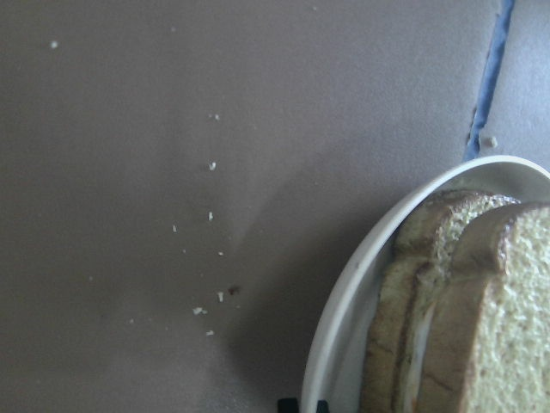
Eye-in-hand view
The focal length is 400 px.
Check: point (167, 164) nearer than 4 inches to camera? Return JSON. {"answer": false}
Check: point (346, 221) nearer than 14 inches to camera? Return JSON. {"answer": true}
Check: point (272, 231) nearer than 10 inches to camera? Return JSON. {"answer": true}
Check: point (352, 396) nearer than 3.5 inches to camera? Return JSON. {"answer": false}
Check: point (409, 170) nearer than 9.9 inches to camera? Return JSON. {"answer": true}
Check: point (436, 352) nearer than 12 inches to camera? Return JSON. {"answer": true}
